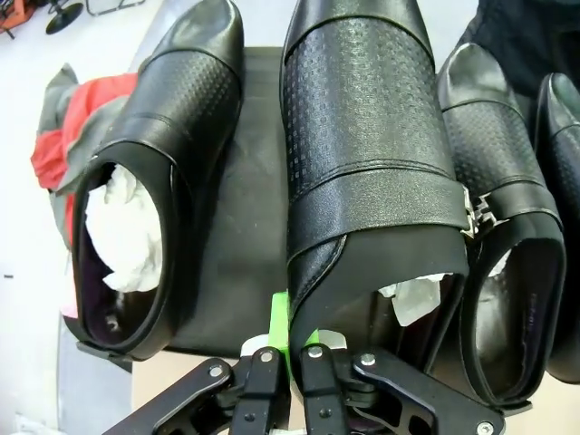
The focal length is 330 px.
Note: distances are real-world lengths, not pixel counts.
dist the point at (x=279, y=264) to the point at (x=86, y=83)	0.576 m.
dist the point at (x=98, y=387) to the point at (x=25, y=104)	1.830 m.
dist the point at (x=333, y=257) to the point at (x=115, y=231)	0.144 m.
